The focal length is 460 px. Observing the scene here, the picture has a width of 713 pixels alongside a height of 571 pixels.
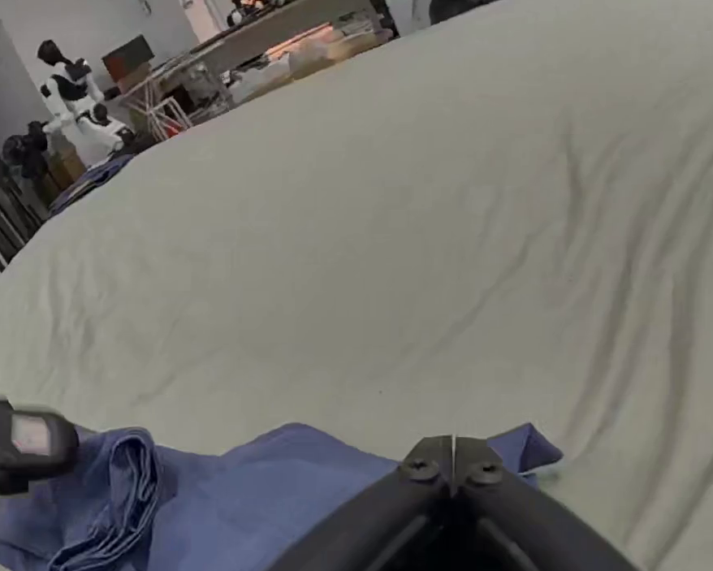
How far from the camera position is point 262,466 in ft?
0.782

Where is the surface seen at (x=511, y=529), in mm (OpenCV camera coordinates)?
(27, 47, 78)

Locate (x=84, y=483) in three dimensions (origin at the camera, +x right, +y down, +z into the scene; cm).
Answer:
(-17.4, 12.4, 24.6)

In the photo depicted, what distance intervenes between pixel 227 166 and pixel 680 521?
75.6 cm

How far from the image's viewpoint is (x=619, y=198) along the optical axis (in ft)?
0.900

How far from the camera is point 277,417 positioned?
29.1 centimetres

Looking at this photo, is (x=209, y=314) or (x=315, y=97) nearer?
(x=209, y=314)

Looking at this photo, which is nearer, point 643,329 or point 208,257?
point 643,329

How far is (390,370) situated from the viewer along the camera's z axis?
10.79 inches

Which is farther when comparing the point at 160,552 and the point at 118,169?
the point at 118,169

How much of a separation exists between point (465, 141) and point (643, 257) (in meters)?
0.246

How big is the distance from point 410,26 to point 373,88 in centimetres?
89.4

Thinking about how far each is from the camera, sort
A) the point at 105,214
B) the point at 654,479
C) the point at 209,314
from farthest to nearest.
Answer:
the point at 105,214
the point at 209,314
the point at 654,479

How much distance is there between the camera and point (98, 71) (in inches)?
191.05

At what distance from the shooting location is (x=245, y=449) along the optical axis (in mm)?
263

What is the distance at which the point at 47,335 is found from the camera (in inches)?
23.18

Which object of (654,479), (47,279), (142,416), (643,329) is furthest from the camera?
(47,279)

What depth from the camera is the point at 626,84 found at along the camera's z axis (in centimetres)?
37.3

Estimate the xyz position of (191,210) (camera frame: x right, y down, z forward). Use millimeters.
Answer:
(-248, -105, 659)

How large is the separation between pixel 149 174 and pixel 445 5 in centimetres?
109.1

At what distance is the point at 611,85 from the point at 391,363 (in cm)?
35.7

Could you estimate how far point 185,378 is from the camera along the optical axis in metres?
0.368

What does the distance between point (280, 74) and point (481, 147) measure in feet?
6.380
